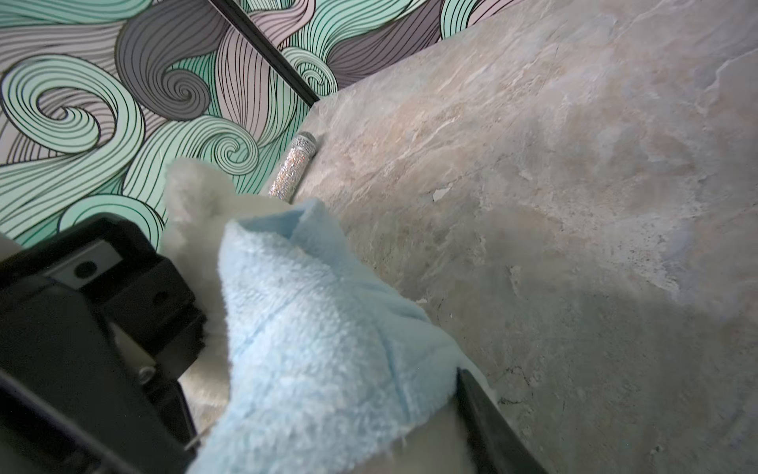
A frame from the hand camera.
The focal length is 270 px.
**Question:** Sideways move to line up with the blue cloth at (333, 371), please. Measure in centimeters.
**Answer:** left by 1.2 cm

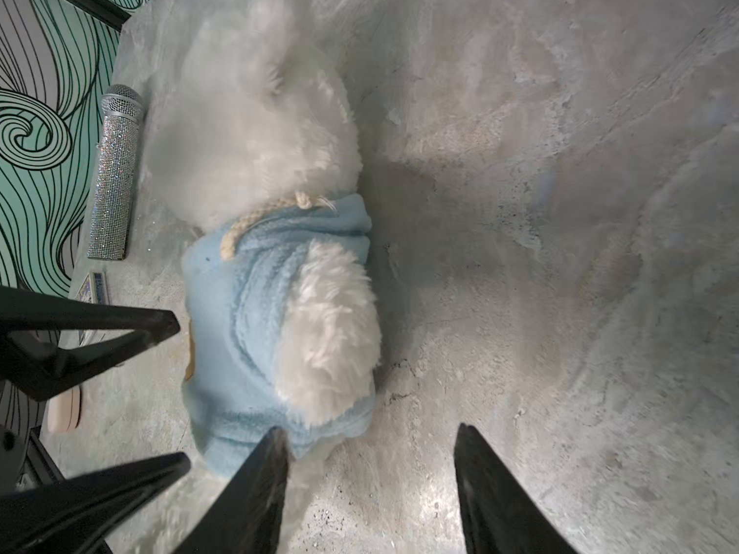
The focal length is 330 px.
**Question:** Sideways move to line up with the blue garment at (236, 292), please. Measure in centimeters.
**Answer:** left by 4.9 cm

